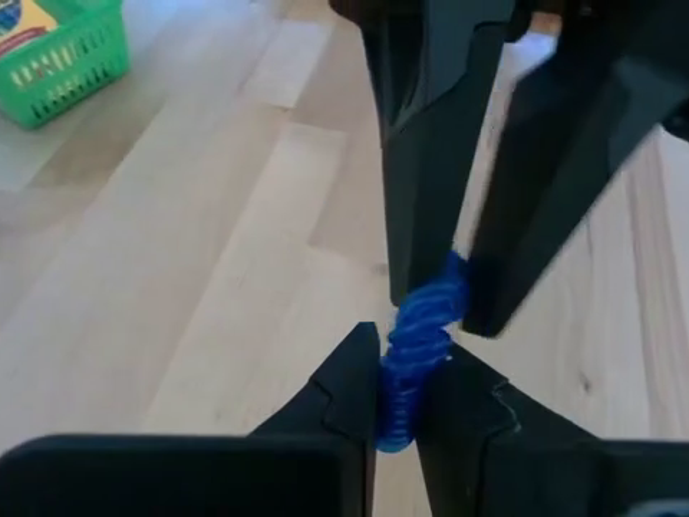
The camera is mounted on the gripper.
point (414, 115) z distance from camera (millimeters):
81
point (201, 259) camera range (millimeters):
267
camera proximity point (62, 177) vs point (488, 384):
point (488, 384)
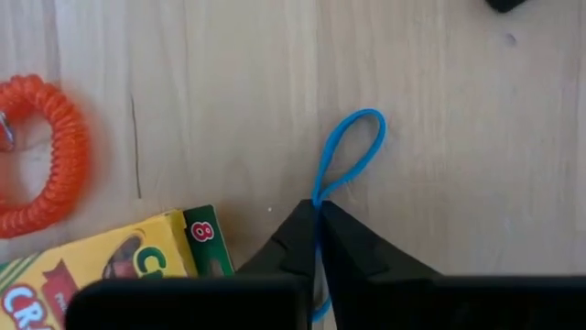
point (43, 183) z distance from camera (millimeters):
102
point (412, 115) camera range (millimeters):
100
